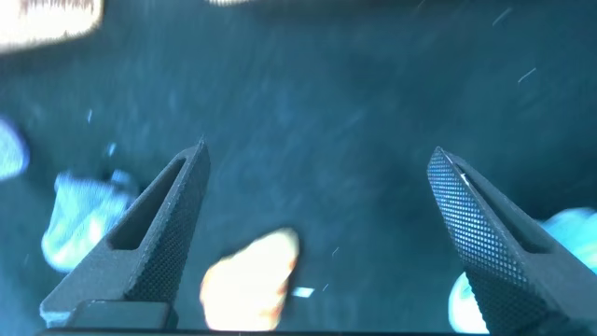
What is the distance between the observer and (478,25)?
0.588ft

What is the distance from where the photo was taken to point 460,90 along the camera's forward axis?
19.5 centimetres

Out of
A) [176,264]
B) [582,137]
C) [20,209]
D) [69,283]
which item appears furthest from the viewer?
[20,209]

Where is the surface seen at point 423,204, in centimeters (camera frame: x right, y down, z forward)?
(9.8, 2.6, 23.2)

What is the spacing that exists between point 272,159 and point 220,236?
10.5 cm

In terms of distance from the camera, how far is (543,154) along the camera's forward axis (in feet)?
0.649

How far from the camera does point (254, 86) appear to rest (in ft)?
0.749

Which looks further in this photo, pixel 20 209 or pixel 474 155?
pixel 20 209

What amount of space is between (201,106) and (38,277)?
0.374 m

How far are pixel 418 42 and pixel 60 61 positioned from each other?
296mm

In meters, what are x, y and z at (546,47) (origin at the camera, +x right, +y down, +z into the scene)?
(0.146, -0.073, 0.175)

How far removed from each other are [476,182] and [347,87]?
129mm

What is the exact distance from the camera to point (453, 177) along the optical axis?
107 mm

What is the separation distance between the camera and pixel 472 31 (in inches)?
7.13

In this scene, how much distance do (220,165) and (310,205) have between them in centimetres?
8.5

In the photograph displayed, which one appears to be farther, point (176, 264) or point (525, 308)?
point (176, 264)

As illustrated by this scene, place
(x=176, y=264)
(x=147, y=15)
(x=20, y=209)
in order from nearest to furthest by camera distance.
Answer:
1. (x=176, y=264)
2. (x=147, y=15)
3. (x=20, y=209)

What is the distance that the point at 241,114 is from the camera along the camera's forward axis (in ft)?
0.789

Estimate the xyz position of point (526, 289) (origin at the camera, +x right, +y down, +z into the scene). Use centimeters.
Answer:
(5.5, 2.8, 7.2)

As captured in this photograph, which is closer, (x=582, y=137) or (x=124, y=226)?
(x=124, y=226)

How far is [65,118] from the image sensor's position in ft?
0.951

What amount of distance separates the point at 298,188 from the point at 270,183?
2.6cm

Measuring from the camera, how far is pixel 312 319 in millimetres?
314
